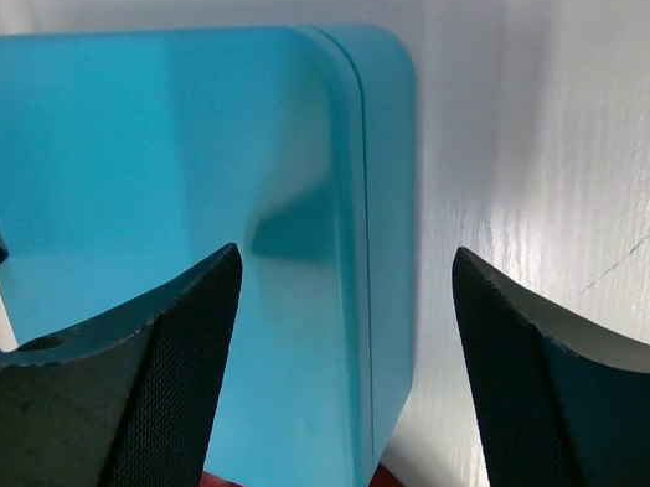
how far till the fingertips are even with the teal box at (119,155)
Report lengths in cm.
Still 3.6 centimeters.

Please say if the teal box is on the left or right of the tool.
I'd say left.

